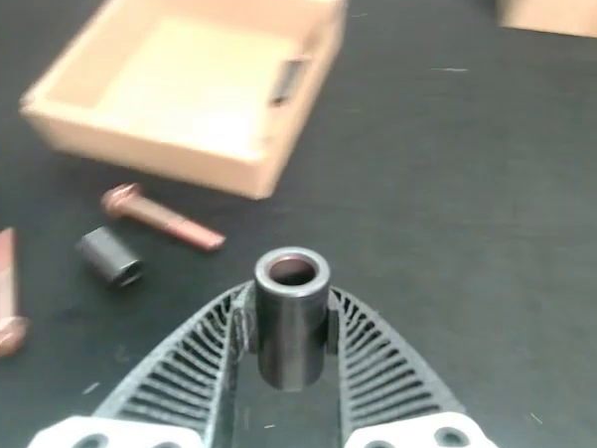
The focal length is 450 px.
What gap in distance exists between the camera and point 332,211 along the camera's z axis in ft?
0.94

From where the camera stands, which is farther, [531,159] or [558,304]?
[531,159]

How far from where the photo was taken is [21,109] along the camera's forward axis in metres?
0.34

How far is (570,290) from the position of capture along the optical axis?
25.6 cm

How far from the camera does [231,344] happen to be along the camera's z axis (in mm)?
106

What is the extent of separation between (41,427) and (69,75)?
216mm

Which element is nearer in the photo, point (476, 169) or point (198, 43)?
point (476, 169)

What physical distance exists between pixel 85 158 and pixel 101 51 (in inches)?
3.28

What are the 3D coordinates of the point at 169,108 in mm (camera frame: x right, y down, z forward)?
(-94, -84, 331)

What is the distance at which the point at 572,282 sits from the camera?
0.848 ft

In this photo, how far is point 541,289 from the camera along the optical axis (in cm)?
25.7

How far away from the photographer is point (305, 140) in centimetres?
31.7

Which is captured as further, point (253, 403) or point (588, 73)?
point (588, 73)

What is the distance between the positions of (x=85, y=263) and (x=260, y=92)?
169 mm

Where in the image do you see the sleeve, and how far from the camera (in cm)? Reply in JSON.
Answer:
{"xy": [291, 320], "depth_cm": 11.0}

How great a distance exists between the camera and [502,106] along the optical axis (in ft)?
1.08

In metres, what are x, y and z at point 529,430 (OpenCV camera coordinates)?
(0.116, 0.104, 0.220)

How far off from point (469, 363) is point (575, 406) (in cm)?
5.6
